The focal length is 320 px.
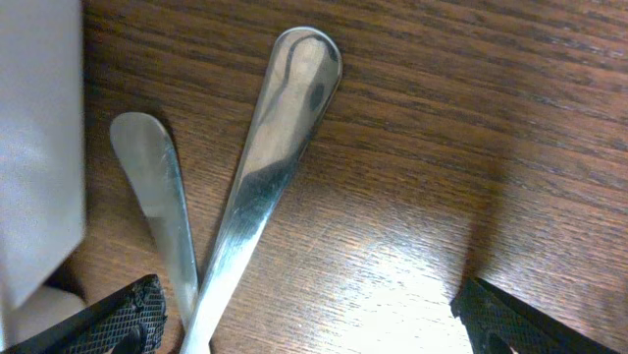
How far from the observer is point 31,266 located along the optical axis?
8.9cm

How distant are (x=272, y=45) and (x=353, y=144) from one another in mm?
33

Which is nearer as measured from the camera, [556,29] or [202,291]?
[556,29]

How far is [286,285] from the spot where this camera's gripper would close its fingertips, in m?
0.01

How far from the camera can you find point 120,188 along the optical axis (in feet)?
0.33

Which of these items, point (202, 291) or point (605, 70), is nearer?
point (605, 70)

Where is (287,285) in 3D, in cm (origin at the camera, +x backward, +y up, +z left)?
(-10.4, -3.6, 0.8)

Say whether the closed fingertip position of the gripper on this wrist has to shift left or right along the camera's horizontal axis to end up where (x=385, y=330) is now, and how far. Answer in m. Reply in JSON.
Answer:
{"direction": "right", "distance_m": 0.024}

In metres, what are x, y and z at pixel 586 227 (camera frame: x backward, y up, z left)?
(-0.085, -0.014, -0.074)

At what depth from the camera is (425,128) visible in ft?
0.27

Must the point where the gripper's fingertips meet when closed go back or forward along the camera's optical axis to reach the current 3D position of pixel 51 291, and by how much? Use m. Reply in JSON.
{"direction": "forward", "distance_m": 0.018}

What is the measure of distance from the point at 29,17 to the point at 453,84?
0.10m

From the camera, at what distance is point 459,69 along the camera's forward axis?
7.8cm

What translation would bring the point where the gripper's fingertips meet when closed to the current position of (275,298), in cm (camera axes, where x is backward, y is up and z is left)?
(-1.1, -0.6, 1.2)

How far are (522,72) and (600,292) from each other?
0.222ft

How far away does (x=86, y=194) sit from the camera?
0.10 metres

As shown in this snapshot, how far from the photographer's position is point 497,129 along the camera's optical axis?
8.1 cm

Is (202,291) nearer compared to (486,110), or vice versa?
(486,110)

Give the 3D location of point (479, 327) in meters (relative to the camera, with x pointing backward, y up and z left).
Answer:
(-0.085, -0.041, -0.045)

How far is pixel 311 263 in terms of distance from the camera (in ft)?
0.33

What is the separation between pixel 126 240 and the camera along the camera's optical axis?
0.11 m

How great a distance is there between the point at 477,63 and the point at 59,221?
0.12 metres

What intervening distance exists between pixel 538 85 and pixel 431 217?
0.138 feet

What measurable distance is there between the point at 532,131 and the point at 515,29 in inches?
0.98

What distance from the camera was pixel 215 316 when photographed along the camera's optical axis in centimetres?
11.0
